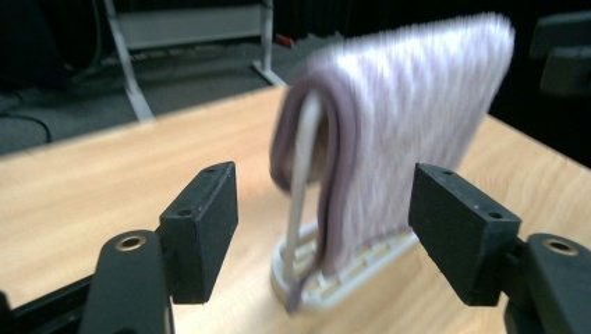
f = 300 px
Estimate the camera's range to the spot at (252, 74).
Approximately 1.85 metres.
depth check: the spot at (9, 252) beyond the spot at (59, 31)?
Nope.
camera distance: the spot at (110, 42) less than the spot at (141, 22)?
Nope.
Please compute the straight-line distance between the spot at (141, 22) and the spot at (218, 305).
Approximately 1.52 metres.
Ranking the spot at (218, 305) and the spot at (35, 138) by distance from the camera, which comes out farther?
The spot at (35, 138).
